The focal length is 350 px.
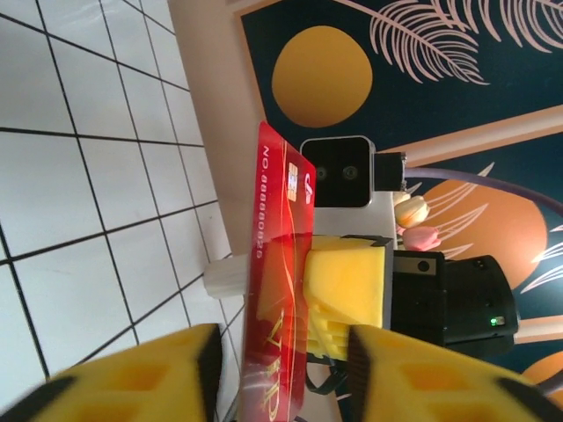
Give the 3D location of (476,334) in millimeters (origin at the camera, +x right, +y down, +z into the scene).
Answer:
(133, 82, 233)

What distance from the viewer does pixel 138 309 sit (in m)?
0.371

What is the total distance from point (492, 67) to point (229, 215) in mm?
517

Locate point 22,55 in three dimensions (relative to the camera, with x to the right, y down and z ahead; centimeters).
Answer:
(-22.5, -13.7, 30.1)

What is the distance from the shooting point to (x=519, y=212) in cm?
57.7

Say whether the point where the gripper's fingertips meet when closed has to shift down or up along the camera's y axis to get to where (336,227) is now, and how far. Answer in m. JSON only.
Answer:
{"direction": "up", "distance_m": 0.026}

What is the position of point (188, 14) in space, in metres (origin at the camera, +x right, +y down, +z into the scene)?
(-0.175, -0.381, 0.662)

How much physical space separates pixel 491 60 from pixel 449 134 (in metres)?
0.133

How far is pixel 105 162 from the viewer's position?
0.371m

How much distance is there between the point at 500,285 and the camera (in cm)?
23.0

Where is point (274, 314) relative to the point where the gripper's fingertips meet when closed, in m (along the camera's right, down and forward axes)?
(-0.003, -0.006, 0.003)

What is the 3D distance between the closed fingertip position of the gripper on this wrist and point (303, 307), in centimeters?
2.5

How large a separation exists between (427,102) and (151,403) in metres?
0.647

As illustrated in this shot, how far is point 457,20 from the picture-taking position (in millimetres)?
571

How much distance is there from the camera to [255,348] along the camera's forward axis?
87mm

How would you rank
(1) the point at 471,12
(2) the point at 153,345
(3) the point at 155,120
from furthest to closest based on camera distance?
1. (1) the point at 471,12
2. (3) the point at 155,120
3. (2) the point at 153,345

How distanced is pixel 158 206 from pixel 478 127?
20.75 inches

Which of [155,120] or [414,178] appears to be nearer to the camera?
[155,120]

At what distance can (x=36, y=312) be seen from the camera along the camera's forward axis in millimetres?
264

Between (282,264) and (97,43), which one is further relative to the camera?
(97,43)

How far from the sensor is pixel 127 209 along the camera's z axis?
1.281 ft

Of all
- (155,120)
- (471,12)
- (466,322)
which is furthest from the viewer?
(471,12)

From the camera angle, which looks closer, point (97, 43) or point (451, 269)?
point (451, 269)

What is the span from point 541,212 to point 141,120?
63.8cm

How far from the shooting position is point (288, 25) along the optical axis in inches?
24.78

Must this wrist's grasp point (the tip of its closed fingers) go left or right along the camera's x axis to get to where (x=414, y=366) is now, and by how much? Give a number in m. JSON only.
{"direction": "right", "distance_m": 0.026}

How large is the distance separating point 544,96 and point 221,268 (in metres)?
0.584
